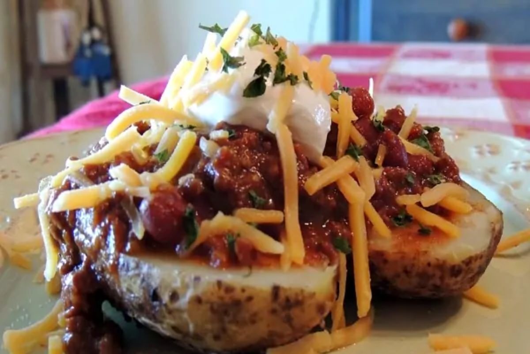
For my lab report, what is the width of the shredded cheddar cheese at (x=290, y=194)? Somewhere near 0.004 metres.
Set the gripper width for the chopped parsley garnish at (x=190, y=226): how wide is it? Best guess: 0.004 metres.
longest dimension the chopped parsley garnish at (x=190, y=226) It's 0.012 metres long.
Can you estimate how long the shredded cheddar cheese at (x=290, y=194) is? I make the shredded cheddar cheese at (x=290, y=194) about 0.040 metres.
